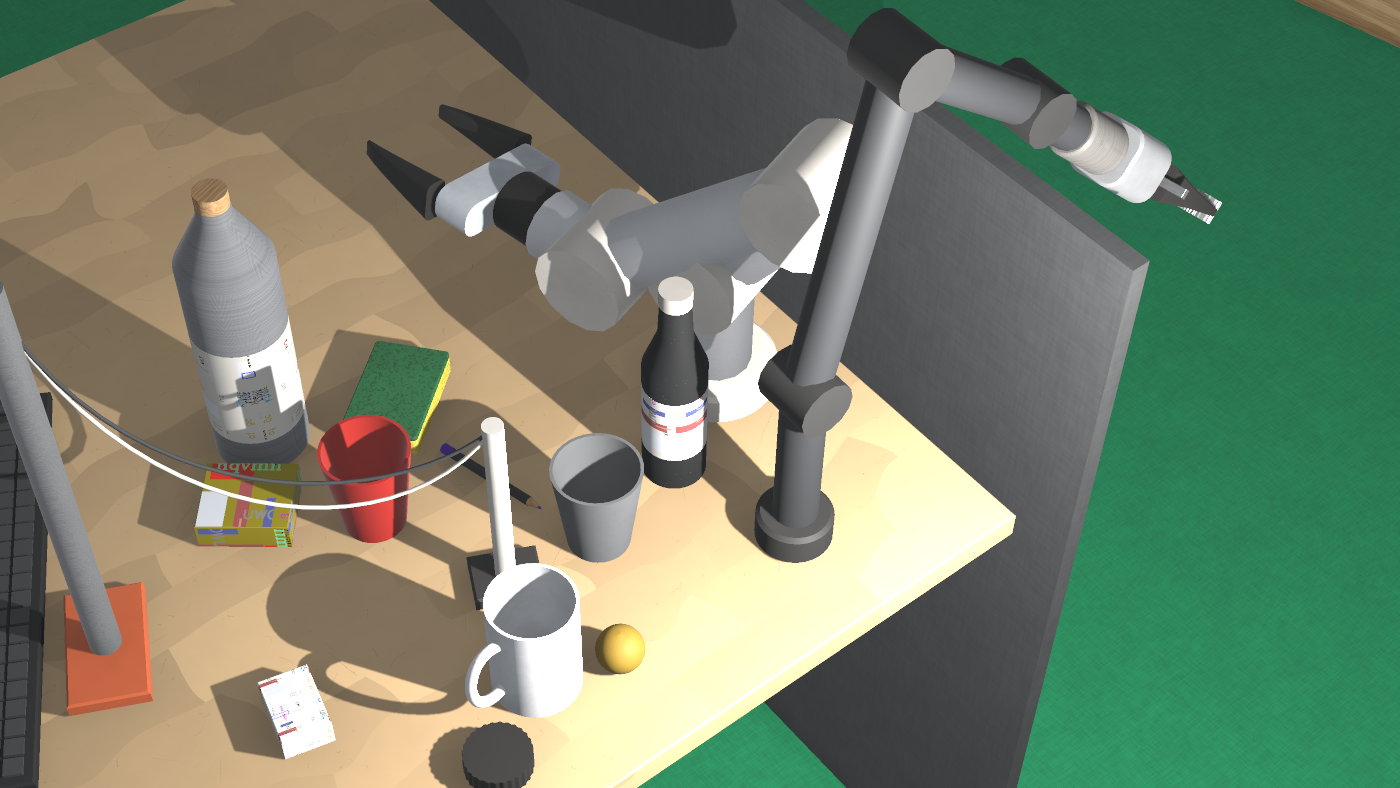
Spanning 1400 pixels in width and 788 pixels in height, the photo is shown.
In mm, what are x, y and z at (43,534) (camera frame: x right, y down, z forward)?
(-586, 125, 1815)

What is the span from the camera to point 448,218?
1900mm

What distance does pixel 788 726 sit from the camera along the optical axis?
8.896 ft

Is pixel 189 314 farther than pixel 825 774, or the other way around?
pixel 825 774

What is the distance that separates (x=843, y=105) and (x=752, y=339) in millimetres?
236

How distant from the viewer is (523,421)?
1.931 meters

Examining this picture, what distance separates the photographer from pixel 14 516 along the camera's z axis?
182.7cm

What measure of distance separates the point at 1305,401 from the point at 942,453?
4.585 ft

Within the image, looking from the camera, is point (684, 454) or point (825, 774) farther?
point (825, 774)

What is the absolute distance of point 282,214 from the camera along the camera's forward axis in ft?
6.944

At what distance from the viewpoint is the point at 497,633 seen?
64.41 inches

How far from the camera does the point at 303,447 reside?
1.901 metres

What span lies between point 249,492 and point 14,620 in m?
0.228

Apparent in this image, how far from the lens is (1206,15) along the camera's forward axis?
12.339ft

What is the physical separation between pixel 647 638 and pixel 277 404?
15.63 inches

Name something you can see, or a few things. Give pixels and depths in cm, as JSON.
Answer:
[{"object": "box", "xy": [245, 517], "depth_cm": 181.2}, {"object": "ball", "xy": [620, 648], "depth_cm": 171.2}]

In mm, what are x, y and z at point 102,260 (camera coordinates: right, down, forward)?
(-607, -136, 2067)

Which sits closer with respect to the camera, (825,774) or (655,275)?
(655,275)
